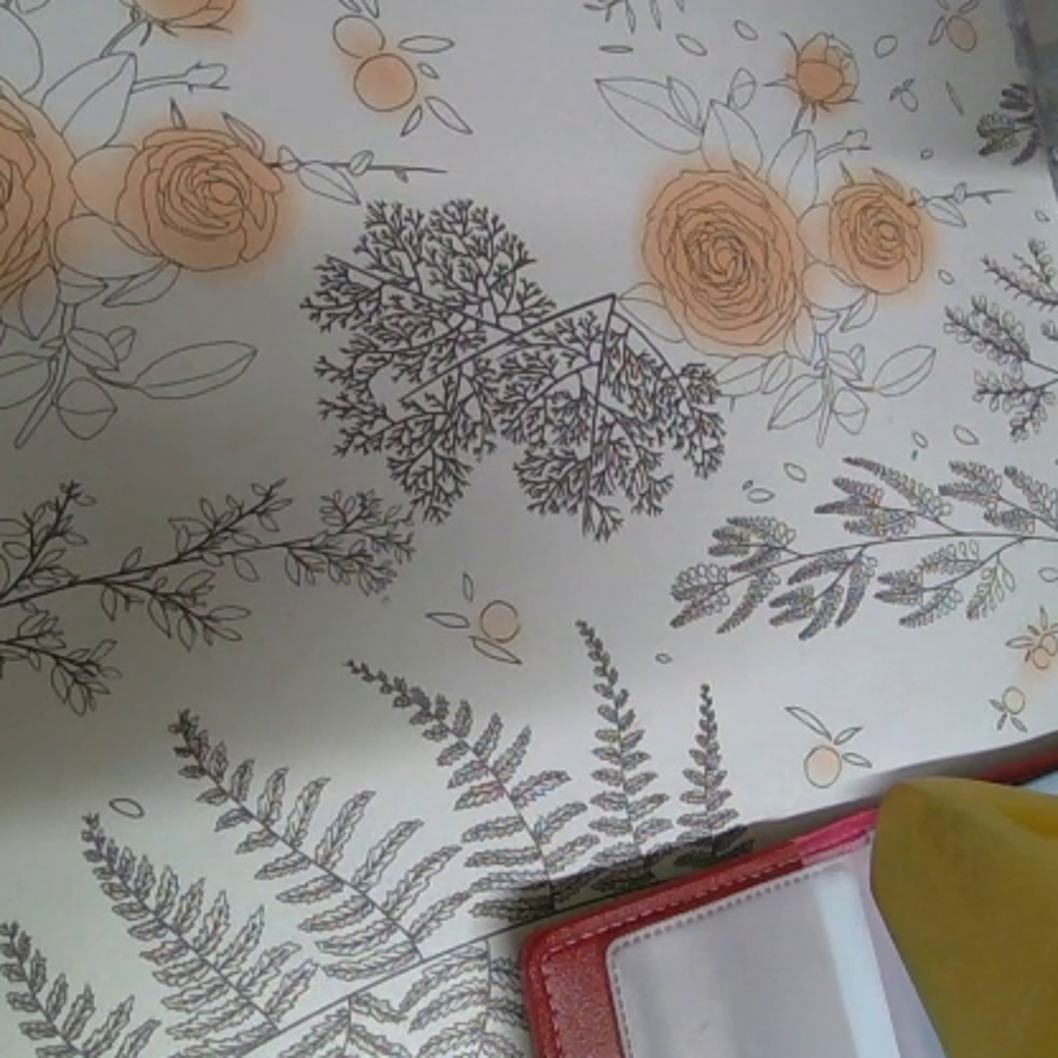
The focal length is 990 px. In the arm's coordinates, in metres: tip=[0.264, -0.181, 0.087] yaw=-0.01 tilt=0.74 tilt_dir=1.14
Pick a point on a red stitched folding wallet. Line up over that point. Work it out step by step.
Red stitched folding wallet: at (632, 982)
Going straight down, the gripper lands at: (300, 759)
Error right in the image ≈ 0.054 m
Error up in the image ≈ -0.038 m
Image right, in the arm's axes = (cos(yaw), sin(yaw)) = (cos(-0.01), sin(-0.01)) = (1.000, -0.010)
Image up, in the arm's axes = (-sin(yaw), cos(yaw)) = (0.010, 1.000)
Move = error right × image right + error up × image up = 0.054 × (1.000, -0.010) + (-0.038) × (0.010, 1.000) = (0.054, -0.039) m
Goal = tip + move = (0.264, -0.181) + (0.054, -0.039) = (0.318, -0.220) m
Length of the move = √(0.054² + (-0.039)²) = 0.067 m
Already lined up (within 0.02 m)? 0.067 ≥ 0.02, so no
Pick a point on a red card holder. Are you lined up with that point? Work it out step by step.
Red card holder: at (565, 957)
Going straight down, the gripper lands at: (300, 759)
Error right in the image ≈ 0.042 m
Error up in the image ≈ -0.033 m
Image right, in the arm's axes = (cos(yaw), sin(yaw)) = (cos(-0.01), sin(-0.01)) = (1.000, -0.010)
Image up, in the arm's axes = (-sin(yaw), cos(yaw)) = (0.010, 1.000)
Move = error right × image right + error up × image up = 0.042 × (1.000, -0.010) + (-0.033) × (0.010, 1.000) = (0.042, -0.033) m
Goal = tip + move = (0.264, -0.181) + (0.042, -0.033) = (0.306, -0.214) m
Length of the move = √(0.042² + (-0.033)²) = 0.053 m
Lined up (within 0.02 m)? 0.053 ≥ 0.02, so no
